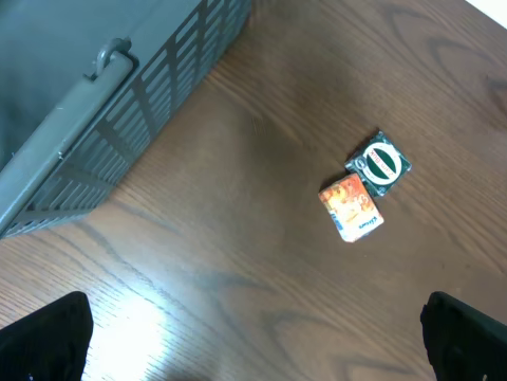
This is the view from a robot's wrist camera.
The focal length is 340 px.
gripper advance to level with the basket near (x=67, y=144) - 8.9 cm.
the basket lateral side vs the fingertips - Left.
